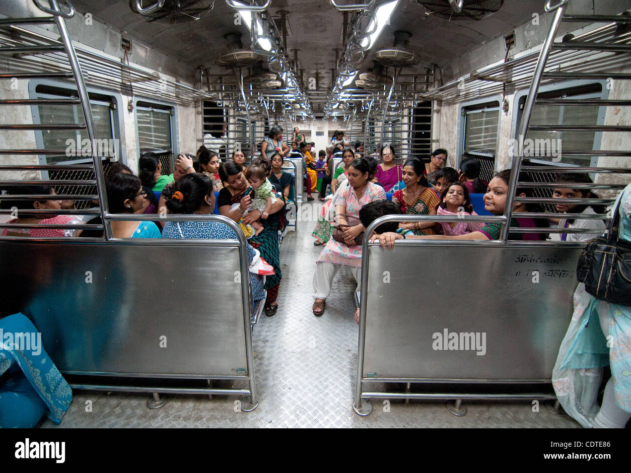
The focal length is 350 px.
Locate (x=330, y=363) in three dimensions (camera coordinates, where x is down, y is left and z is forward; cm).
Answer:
(93, -11, 259)

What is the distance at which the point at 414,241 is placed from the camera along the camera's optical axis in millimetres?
1892

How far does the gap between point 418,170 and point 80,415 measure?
3.26 m

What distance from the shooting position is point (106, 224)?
6.23ft

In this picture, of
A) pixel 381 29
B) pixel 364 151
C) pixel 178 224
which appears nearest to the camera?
pixel 178 224

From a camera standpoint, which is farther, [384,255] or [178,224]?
[178,224]

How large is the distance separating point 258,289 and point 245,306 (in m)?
0.77

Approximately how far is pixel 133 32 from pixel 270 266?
3888mm

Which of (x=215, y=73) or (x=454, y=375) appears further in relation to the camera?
(x=215, y=73)

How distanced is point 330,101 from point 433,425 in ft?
31.3

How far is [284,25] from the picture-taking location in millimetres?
5153

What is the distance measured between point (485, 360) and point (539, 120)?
347cm

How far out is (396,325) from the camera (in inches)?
78.8

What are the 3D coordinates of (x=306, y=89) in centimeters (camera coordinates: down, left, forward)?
(-429, 26, 1024)

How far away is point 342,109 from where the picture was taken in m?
13.3

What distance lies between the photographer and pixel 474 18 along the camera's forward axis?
3.49 m

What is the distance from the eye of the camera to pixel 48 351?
6.91 ft

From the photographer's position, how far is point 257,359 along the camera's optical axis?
8.66 ft

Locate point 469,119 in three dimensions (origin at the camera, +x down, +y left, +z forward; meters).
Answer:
(-2.01, -2.65, 6.07)

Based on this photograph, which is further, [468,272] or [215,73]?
[215,73]

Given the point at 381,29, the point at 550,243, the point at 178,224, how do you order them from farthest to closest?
the point at 381,29, the point at 178,224, the point at 550,243

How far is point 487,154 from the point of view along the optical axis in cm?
530

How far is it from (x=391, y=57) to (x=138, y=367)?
488 cm
